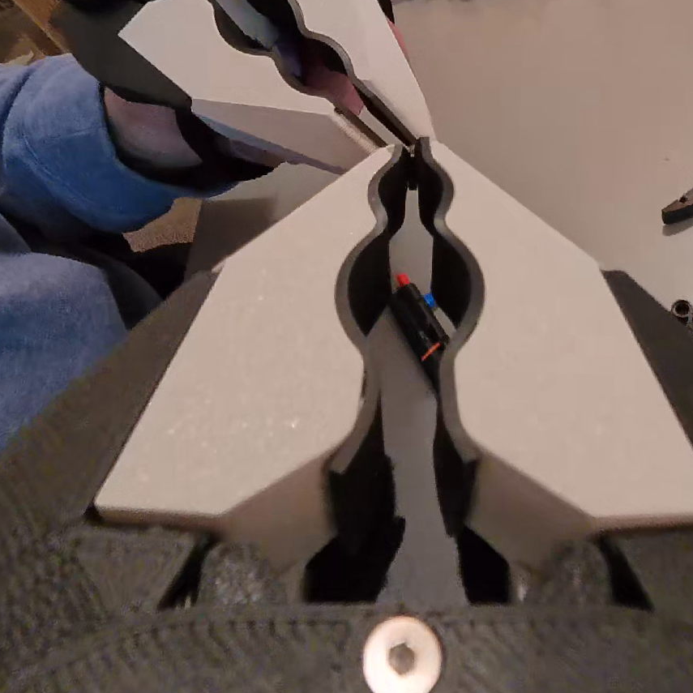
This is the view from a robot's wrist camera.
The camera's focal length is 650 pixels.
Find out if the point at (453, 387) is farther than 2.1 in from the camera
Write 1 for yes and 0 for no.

1

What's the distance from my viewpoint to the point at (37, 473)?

About 2.9 in

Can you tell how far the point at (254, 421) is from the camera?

About 3.0 in

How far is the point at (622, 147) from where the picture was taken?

About 10.8 in

